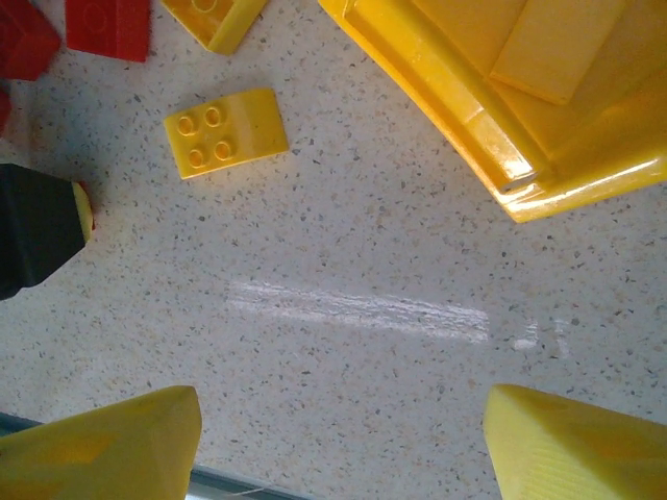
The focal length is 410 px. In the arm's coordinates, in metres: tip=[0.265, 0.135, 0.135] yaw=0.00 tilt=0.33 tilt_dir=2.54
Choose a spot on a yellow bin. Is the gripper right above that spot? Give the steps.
Yellow bin: pixel (438, 63)
Going straight down, the gripper lands at: (406, 258)
Error right in the image ~ 0.013 m
Error up in the image ~ 0.084 m
Image right, in the arm's axes = (cos(yaw), sin(yaw)) = (cos(0.00), sin(0.00)) = (1.000, 0.000)
Image up, in the arm's axes = (-sin(yaw), cos(yaw)) = (0.000, 1.000)
Move = error right * image right + error up * image up = 0.013 * (1.000, 0.000) + 0.084 * (0.000, 1.000) = (0.013, 0.084) m
Goal = tip + move = (0.265, 0.135) + (0.013, 0.084) = (0.278, 0.219) m
Distance to move = sqrt(0.013**2 + 0.084**2) = 0.085 m
Lined up (within 0.02 m)? 0.085 >= 0.02, so no
